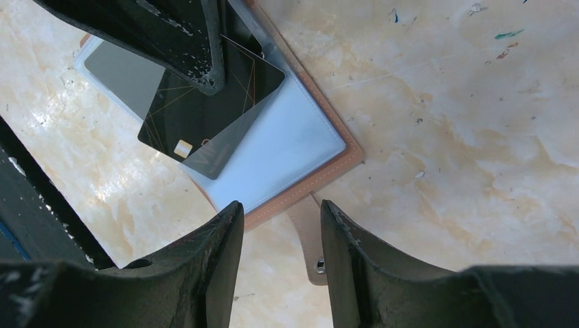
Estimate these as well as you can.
- Need the closer of point x=184, y=190 and point x=330, y=276 to the camera.
- point x=330, y=276
- dist point x=48, y=187 to point x=280, y=202? Give it in centimetres.
- roughly 20.0 centimetres
- distance from camera to point x=453, y=66? Give it in centimetres.
- roughly 14.5 centimetres
- Report the depth value at point x=464, y=215. Give it in centimetres.
- roughly 16.6 centimetres
